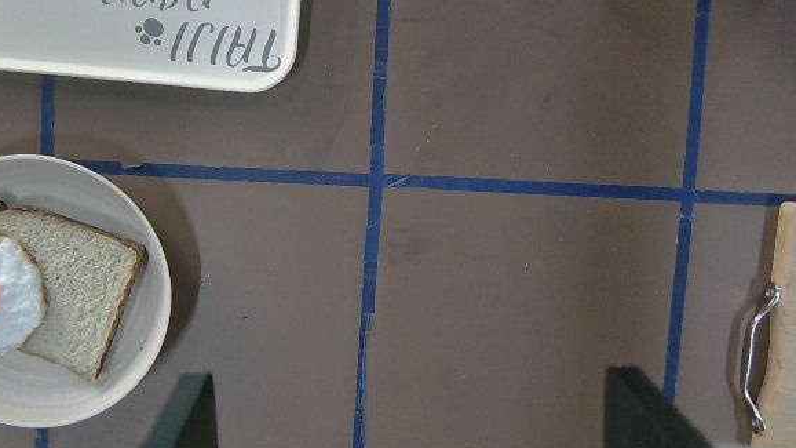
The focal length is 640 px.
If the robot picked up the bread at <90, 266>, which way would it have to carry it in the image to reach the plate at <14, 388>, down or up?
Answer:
Down.
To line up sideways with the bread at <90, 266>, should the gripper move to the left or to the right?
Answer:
Left.
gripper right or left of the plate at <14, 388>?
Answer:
Right.
